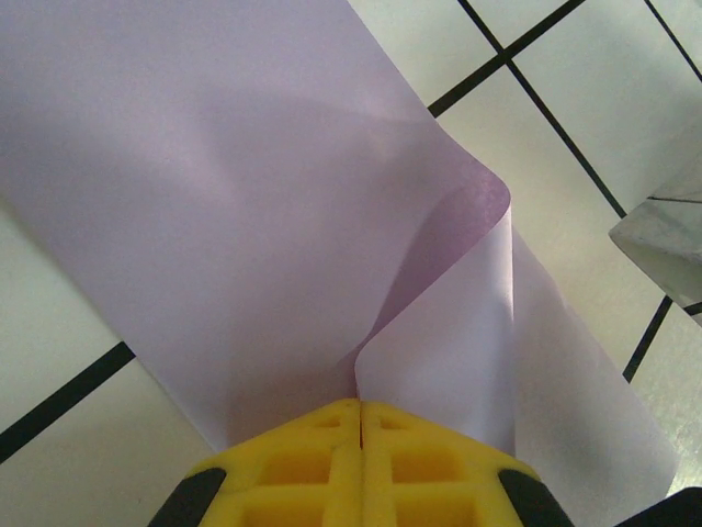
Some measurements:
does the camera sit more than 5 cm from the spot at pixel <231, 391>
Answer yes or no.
Yes
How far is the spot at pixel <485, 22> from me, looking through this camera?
14.3 cm
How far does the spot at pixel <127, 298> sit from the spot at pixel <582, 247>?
13.0 cm
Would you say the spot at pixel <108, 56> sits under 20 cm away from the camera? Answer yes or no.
Yes
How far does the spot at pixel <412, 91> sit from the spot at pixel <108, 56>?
7.7 cm
